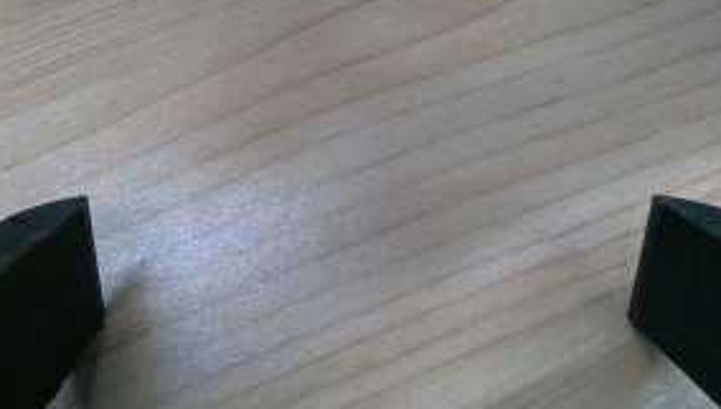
Can you tell how far the surface at (572, 130) is from the camera?
(A) 60 millimeters (B) 100 millimeters (C) 36 millimeters
B
What's the camera depth reading for the surface at (534, 250)?
(A) 90 millimeters (B) 149 millimeters (C) 247 millimeters (D) 408 millimeters
A
From where this photo was taken, how far away is the surface at (445, 308)?
(A) 137 millimeters (B) 85 millimeters
B
